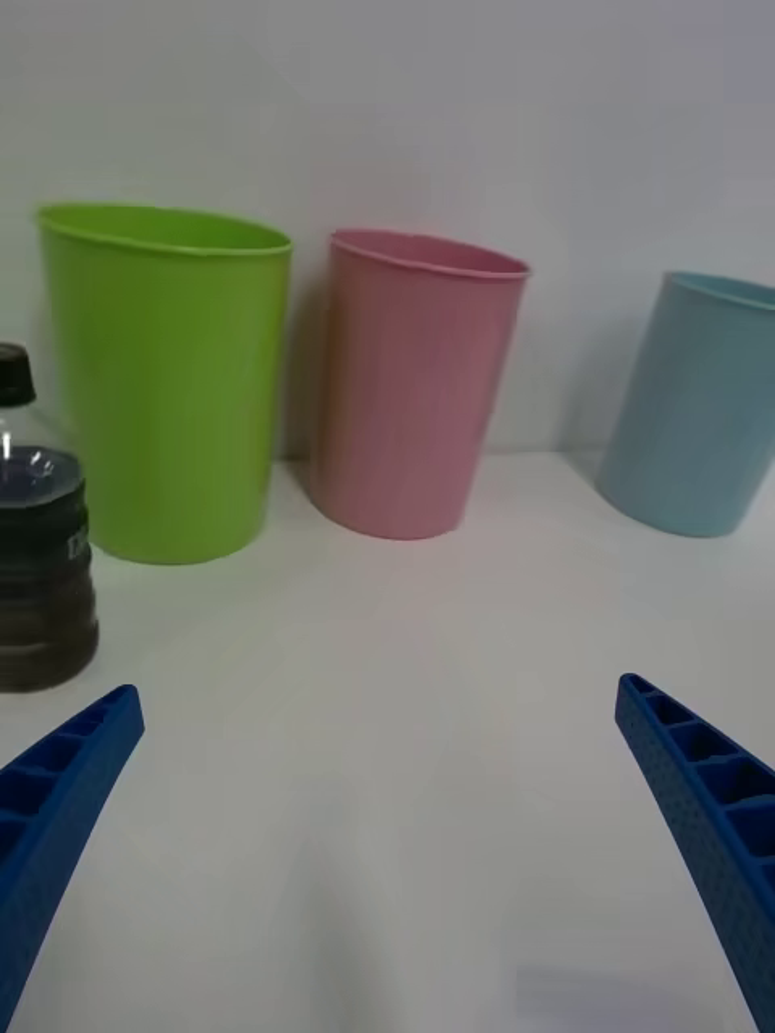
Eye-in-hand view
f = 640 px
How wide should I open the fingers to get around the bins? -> about 6.0 inches
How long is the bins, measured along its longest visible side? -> about 10.6 inches
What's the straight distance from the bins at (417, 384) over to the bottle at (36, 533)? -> about 11.0 inches
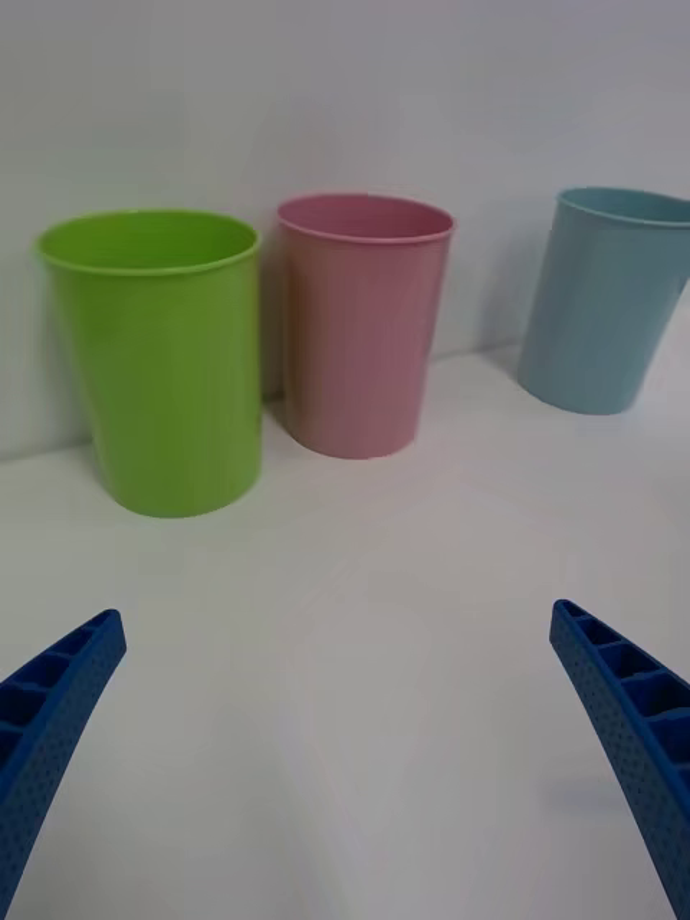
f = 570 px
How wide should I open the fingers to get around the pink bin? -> about 5.7 inches
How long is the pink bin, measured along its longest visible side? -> about 10.5 inches
